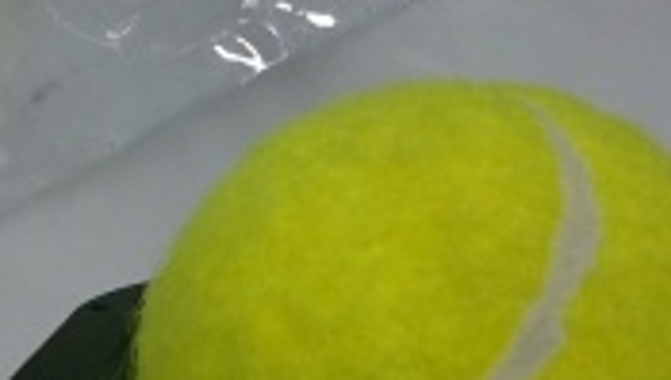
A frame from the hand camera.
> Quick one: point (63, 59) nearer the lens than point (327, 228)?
No.
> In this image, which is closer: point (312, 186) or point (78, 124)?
Point (312, 186).
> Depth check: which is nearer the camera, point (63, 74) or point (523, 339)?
Point (523, 339).
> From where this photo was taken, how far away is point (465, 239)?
About 64 mm.
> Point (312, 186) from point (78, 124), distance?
About 234 mm.
